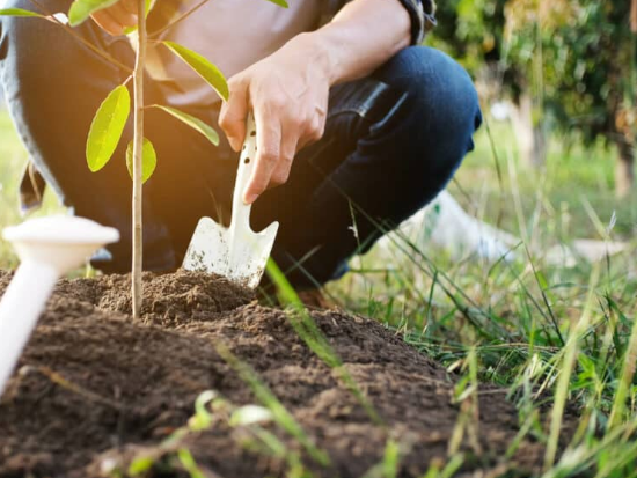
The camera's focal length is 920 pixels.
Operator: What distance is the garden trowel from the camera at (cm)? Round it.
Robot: It's 87 cm away.
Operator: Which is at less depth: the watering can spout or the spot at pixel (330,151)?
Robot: The watering can spout is closest.
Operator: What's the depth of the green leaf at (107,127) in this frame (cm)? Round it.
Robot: 71 cm, roughly.
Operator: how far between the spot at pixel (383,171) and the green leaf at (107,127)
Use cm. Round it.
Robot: approx 45 cm
